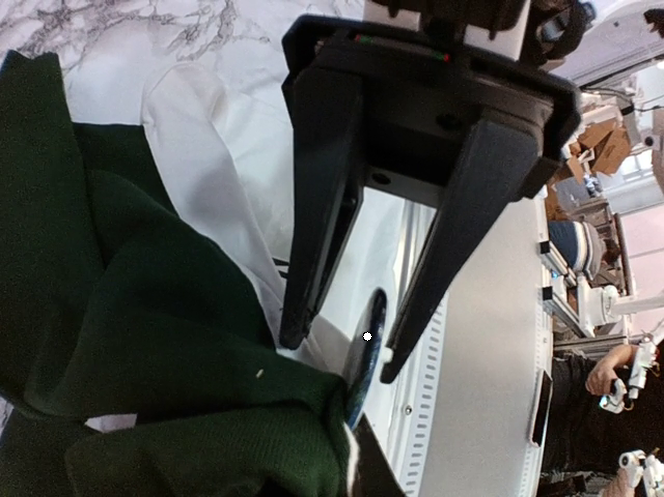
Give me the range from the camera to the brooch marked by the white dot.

around 92 mm

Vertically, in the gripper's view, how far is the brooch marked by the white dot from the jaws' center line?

up: 26 mm

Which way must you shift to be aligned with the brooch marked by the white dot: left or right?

right

